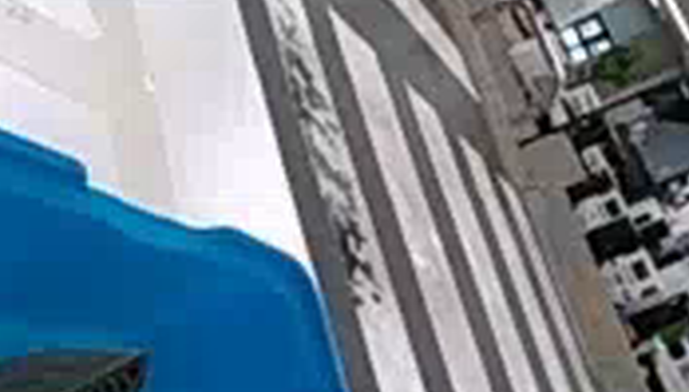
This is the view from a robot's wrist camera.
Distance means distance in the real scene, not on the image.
straight-line distance the point at (536,33) to the point at (623,378)	3.1 metres.
the point at (295,176) or the point at (623,378) in front	The point at (295,176).
point-to-point distance the point at (334,172)–the point at (295,176)	0.4 metres.
the point at (683,148) to the point at (667,140) dist	0.2 metres.
the point at (536,231) depth value	6.8 metres.
the point at (667,140) observed depth	8.6 metres.
the point at (683,148) distance from viewpoint	8.6 metres.
